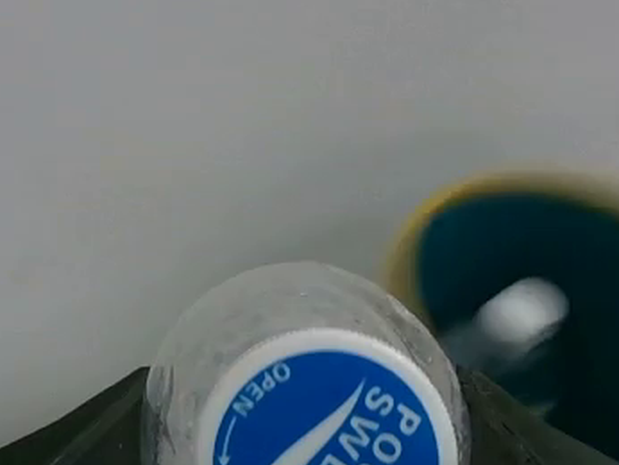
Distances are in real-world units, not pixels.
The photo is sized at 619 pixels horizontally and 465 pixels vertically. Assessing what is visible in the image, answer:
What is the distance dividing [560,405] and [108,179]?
415mm

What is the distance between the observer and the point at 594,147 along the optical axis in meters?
0.641

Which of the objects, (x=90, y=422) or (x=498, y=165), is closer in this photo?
(x=90, y=422)

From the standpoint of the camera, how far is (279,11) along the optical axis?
0.426 metres

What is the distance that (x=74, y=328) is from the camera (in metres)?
0.532

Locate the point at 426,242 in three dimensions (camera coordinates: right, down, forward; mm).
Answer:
(74, 7, 442)

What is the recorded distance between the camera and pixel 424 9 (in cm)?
46.4

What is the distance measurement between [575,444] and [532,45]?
0.475m

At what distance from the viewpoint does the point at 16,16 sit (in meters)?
0.371

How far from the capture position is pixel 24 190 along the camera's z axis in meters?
0.439

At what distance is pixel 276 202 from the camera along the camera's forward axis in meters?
0.529

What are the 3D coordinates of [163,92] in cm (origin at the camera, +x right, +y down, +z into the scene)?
(-8.7, -8.3, 43.2)

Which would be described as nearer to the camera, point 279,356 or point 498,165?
point 279,356

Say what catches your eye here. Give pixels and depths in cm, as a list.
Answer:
- white back wall [115,84]: 41.6 cm
- blue printed cap [308,451]: 9.0 cm

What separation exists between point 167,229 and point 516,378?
10.60 inches

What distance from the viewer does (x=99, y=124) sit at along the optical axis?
1.408ft

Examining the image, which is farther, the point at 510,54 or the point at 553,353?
the point at 553,353

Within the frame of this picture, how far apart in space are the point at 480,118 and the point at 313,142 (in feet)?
0.468
